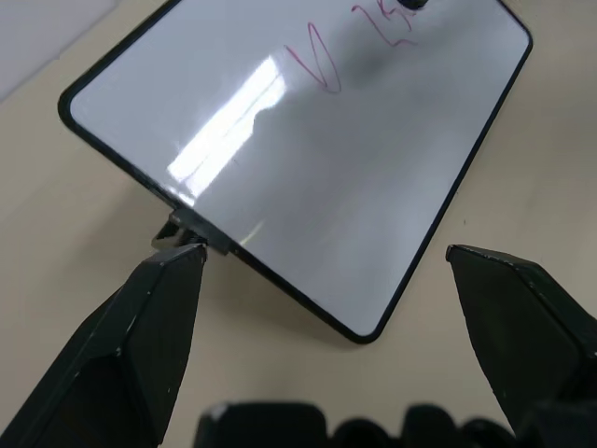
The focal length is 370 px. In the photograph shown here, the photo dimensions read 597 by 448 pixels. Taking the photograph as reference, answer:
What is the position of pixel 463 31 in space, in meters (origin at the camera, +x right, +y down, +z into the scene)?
(0.118, -0.141, 0.260)

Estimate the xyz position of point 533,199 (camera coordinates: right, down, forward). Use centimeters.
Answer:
(14.0, -1.6, 21.6)

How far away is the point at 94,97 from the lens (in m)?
0.15

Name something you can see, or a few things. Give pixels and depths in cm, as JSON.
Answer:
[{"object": "squiggle", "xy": [378, 30], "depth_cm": 23.2}]

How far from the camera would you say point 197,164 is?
0.546 feet

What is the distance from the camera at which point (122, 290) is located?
69 mm

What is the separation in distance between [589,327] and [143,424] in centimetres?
8.0

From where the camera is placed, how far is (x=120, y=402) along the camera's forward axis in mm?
62

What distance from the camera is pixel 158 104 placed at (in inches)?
6.31

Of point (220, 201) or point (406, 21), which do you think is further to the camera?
point (406, 21)

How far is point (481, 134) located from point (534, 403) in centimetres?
21.4

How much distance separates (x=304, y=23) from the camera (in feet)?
0.69

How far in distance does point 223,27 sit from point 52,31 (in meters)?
0.28

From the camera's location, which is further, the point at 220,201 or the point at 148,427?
the point at 220,201

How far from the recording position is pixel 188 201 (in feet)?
0.54

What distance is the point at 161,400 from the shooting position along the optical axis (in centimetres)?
7.0

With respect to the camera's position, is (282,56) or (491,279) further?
(282,56)

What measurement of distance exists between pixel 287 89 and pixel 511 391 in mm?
171
